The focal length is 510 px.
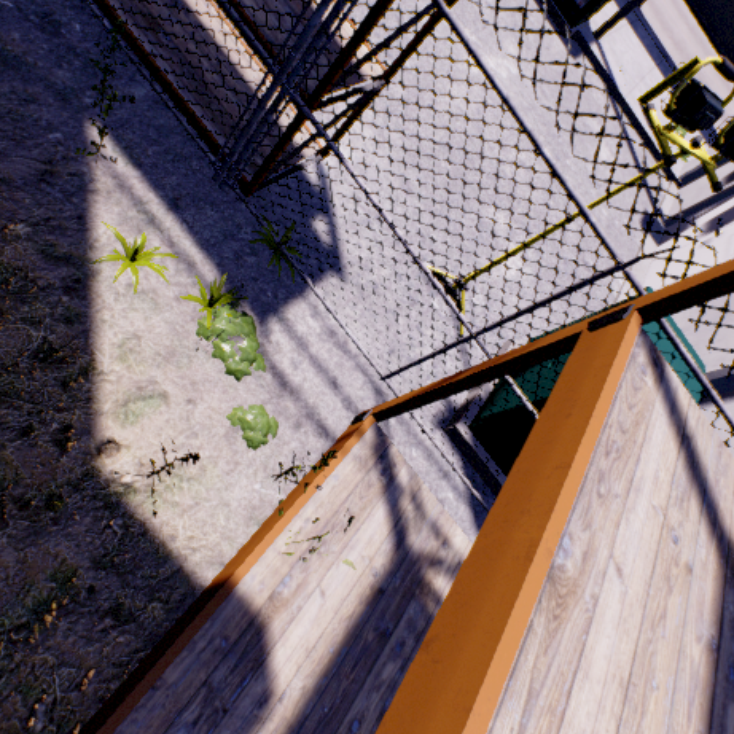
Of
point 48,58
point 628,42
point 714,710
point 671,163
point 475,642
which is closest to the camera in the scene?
point 475,642

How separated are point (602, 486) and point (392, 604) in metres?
2.18

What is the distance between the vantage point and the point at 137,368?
316 centimetres

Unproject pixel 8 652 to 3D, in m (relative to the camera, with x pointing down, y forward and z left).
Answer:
(1.35, 2.42, 1.71)

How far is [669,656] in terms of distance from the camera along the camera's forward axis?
169cm

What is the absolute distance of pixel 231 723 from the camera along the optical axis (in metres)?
2.71

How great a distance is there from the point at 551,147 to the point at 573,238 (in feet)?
5.46

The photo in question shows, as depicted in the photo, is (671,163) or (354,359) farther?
(354,359)

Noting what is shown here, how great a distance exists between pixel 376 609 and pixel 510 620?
2.32 metres

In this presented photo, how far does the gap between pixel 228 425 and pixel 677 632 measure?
261cm

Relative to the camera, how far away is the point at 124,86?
371cm

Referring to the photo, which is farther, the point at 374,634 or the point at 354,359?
the point at 354,359

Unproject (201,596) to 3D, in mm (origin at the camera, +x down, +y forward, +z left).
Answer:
(1311, 2955, 958)

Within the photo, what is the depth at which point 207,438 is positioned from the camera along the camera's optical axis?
3.30 m

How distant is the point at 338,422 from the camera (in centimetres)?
394

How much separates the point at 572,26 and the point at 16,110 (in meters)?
10.3

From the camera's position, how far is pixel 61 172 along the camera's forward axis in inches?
127

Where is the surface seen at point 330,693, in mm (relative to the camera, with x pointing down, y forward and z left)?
(1905, 3062, 222)

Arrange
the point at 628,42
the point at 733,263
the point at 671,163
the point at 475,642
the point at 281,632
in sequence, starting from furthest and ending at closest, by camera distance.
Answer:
the point at 628,42, the point at 671,163, the point at 281,632, the point at 733,263, the point at 475,642

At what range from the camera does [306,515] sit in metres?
3.31

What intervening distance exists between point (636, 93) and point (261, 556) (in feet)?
40.7

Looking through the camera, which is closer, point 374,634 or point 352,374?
point 374,634

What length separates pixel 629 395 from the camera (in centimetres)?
208
